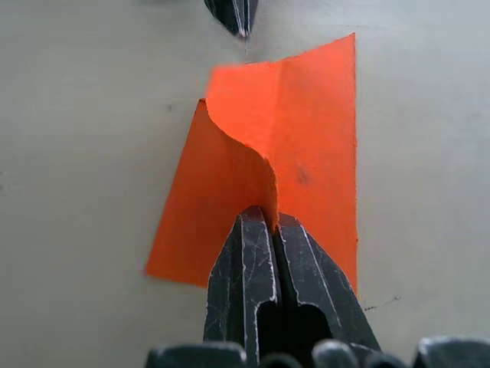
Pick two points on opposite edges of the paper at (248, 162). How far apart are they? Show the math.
Actual size ≈ 7.5 cm
Edges: (179, 162), (354, 162)
Apparent size = 354 - 179 = 175 px
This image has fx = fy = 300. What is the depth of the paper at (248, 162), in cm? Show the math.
Depth = focal length × actual size / apparent size = 300 × 7.5 / 175 = 12.9 cm
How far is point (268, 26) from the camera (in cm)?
17.1
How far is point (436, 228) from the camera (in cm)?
11.8
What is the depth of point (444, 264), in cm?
11.2
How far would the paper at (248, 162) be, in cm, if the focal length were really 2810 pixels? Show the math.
Depth = focal length × actual size / apparent size = 2810 × 7.5 / 175 = 120.4 cm
